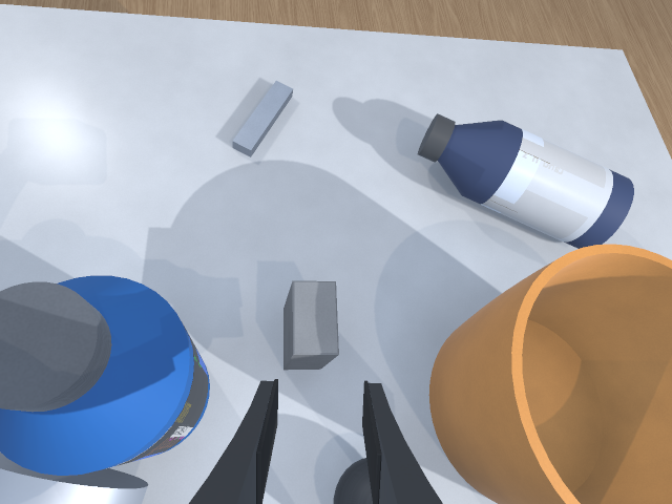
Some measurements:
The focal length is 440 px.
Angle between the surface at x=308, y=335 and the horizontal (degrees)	0
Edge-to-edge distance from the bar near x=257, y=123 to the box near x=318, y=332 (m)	0.109
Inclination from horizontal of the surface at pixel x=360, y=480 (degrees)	51
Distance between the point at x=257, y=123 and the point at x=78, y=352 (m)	0.229
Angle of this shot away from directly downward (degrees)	25
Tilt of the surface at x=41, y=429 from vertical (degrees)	33
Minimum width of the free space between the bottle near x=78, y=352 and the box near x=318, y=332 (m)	0.041
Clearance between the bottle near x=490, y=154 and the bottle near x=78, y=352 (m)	0.189
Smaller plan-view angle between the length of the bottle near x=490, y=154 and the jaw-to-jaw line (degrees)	21
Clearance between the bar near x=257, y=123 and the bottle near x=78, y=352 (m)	0.129
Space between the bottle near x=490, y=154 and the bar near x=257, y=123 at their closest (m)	0.101
